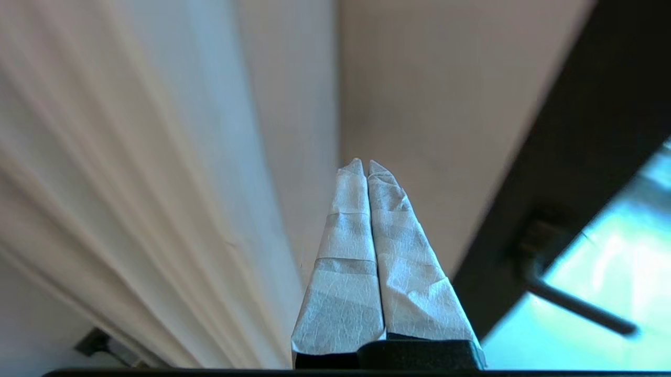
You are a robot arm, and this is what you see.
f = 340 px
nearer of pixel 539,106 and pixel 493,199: pixel 539,106
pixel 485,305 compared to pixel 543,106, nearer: pixel 543,106
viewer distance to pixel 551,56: 28 centimeters
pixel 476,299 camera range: 55 centimeters
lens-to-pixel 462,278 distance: 53 centimeters
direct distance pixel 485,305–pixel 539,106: 35 centimeters
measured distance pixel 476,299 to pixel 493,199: 22 centimeters
